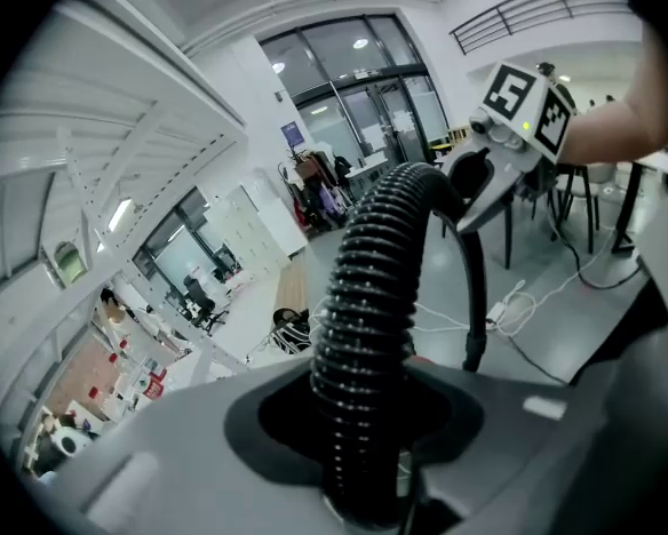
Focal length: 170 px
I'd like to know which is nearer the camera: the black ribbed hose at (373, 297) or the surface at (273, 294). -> the black ribbed hose at (373, 297)
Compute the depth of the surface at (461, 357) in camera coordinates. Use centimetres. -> roughly 69.9 cm
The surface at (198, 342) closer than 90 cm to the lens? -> yes
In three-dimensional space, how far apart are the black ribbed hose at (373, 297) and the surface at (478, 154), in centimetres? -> roughly 22.7 cm
